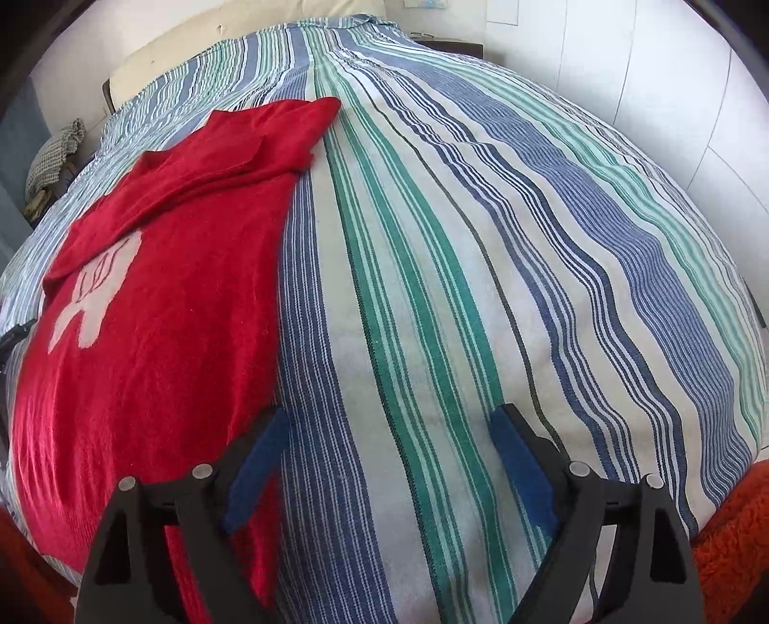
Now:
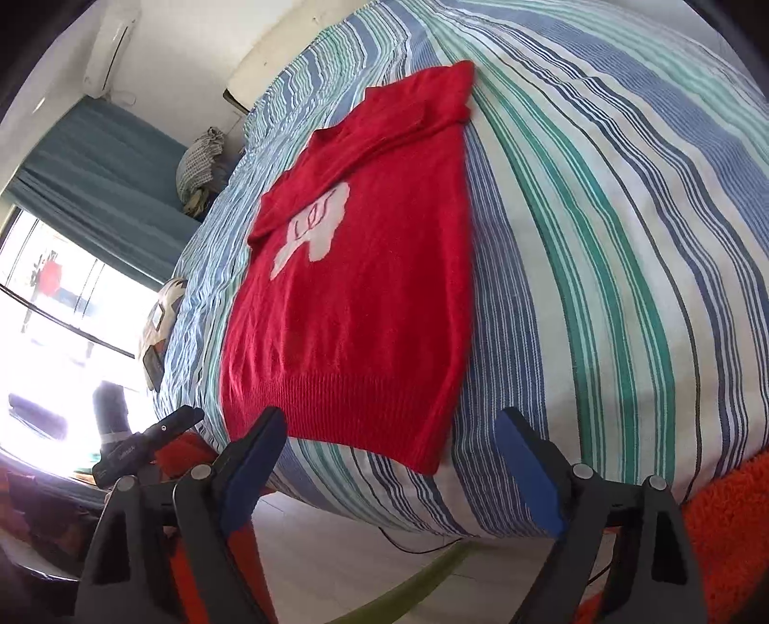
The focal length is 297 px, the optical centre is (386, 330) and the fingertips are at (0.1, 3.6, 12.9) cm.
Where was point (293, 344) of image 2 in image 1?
[63, 466]
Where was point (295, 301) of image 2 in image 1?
[60, 404]
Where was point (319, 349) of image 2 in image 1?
[85, 488]
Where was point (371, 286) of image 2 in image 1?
[132, 413]
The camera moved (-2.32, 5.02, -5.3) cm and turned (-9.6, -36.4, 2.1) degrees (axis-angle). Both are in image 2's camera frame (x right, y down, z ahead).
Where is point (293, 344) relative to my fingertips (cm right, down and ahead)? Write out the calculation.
Same point in image 1: (63, 466)
Lens distortion: too large to triangulate
Depth: about 22.7 cm
Right of the camera: about -7.3 cm
Down from the camera: about 1.1 cm
Offset = (right, down, depth) - fingertips = (-7.3, 1.1, 22.7) - (0.1, 3.6, 12.9) = (-7.4, -2.5, 9.8) cm
Would the fingertips close on that exact spot? no
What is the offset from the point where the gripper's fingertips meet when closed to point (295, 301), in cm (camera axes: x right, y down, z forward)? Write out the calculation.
Same point in image 1: (60, 404)
Lens distortion: too large to triangulate
Depth: about 24.8 cm
Right of the camera: about -7.9 cm
Down from the camera: about -2.6 cm
Offset = (right, down, depth) - fingertips = (-7.9, -2.6, 24.8) - (0.1, 3.6, 12.9) = (-8.0, -6.2, 11.9) cm
Would the fingertips close on that exact spot? no
